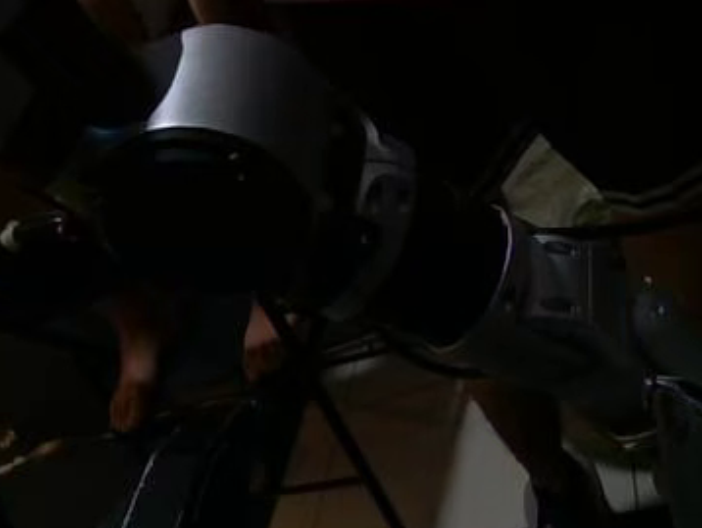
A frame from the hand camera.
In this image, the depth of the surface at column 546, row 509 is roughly 86cm.
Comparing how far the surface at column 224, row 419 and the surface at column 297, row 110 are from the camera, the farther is the surface at column 297, row 110.
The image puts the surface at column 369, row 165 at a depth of 25cm.
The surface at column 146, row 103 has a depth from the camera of 22cm.
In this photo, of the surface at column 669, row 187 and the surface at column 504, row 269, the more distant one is the surface at column 669, row 187.
